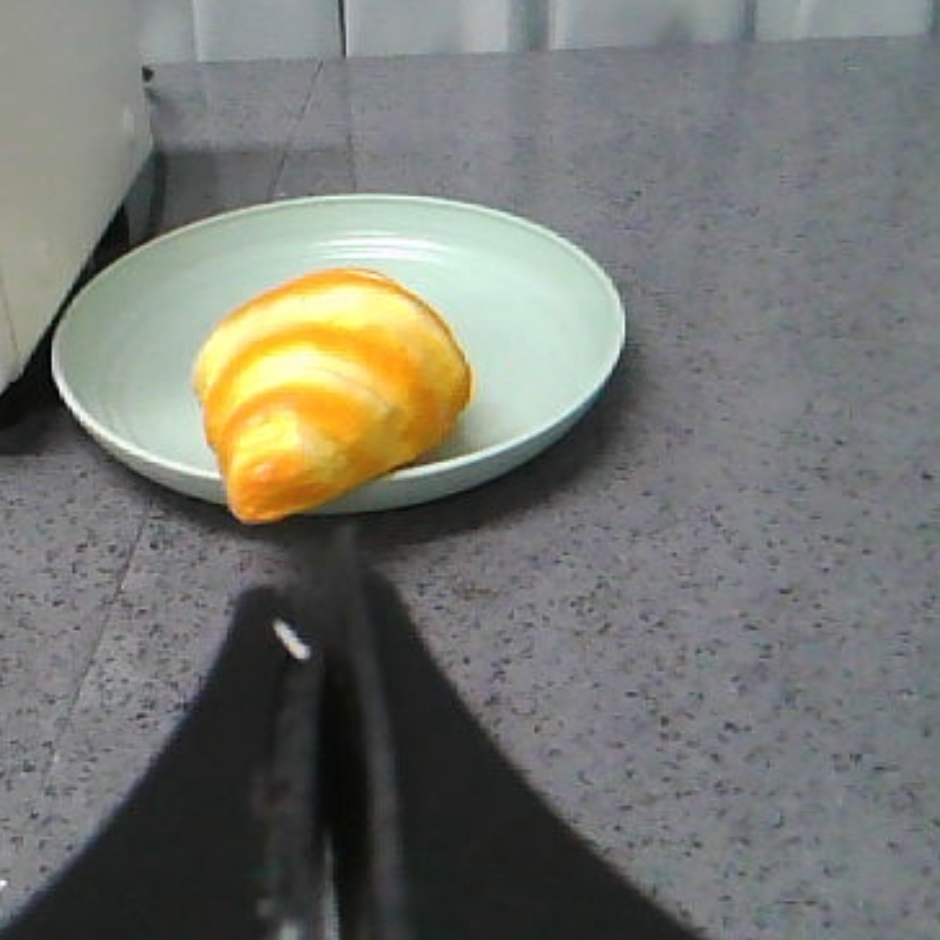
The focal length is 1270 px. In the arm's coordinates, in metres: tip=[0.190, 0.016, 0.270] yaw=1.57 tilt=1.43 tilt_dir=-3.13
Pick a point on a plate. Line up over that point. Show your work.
Plate: pixel (538, 316)
Spot straight below the gripper: below the picture
Error right in the picture ≈ 0.068 m
Error up in the picture ≈ 0.324 m
Picture right, in the arm's axes = (cos(yaw), sin(yaw)) = (cos(1.57), sin(1.57)) = (0.001, 1.000)
Picture up, in the arm's axes = (-sin(yaw), cos(yaw)) = (-1.000, 0.001)
Move = error right × picture right + error up × picture up = 0.068 × (0.001, 1.000) + 0.324 × (-1.000, 0.001) = (-0.324, 0.068) m
Goal = tip + move = (0.190, 0.016) + (-0.324, 0.068) = (-0.134, 0.084) m
Length of the move = √((-0.324)² + 0.068²) = 0.331 m
Lined up before moving (within 0.02 m)? 0.331 ≥ 0.02, so no
